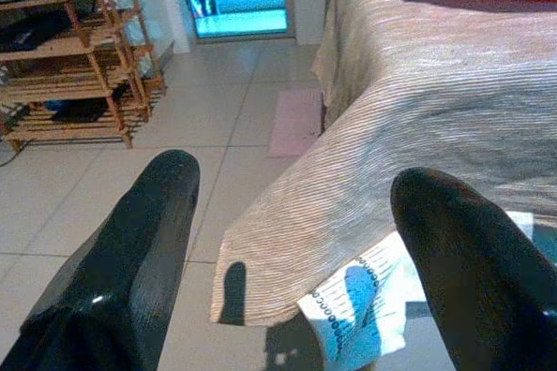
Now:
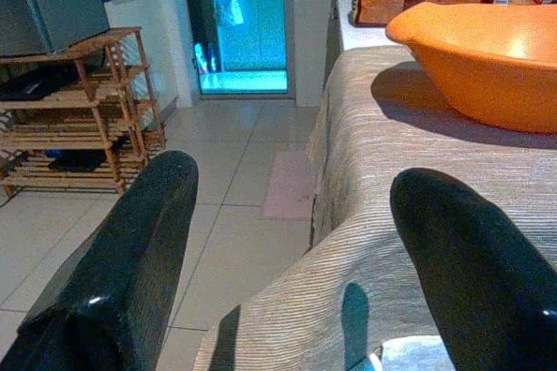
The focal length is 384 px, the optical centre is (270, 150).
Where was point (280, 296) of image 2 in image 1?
[303, 173]
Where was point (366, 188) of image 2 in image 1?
[388, 57]
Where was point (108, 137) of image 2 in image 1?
[107, 84]
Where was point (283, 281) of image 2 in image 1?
[305, 158]
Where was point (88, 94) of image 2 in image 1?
[82, 40]
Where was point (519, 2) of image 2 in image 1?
out of view
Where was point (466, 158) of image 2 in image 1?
[493, 25]
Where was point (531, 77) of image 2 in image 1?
out of view
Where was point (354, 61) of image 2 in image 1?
out of view
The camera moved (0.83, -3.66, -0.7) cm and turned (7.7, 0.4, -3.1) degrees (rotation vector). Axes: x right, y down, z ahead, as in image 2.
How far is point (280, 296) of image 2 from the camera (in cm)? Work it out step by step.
Match in image 1: (303, 173)
Lens distortion: small
Corrected for the turn = (303, 173) rotated by (-7.7, -0.4, 3.1) degrees = (298, 227)
Shift in y = 227 - 296 = -69 px
Pixels from centre = 227 - 150 = 77 px
Depth = (focal length * move down - pixels from centre * move ahead) / shift = (384 * (-3.66) - 77 * (-0.7)) / (-69) = (-1405.44 - (-53.9)) / (-69) = -1351.54 / (-69) = 19.6 cm
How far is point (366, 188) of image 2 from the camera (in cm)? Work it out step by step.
Match in image 1: (388, 57)
Lens distortion: small
Corrected for the turn = (388, 57) rotated by (-7.7, -0.4, 3.1) degrees = (386, 117)
Shift in y = 117 - 188 = -71 px
Pixels from centre = 117 - 150 = -33 px
Depth = (focal length * move down - pixels from centre * move ahead) / shift = (384 * (-3.66) - (-33) * (-0.7)) / (-71) = (-1405.44 - 23.1) / (-71) = -1428.54 / (-71) = 20.1 cm
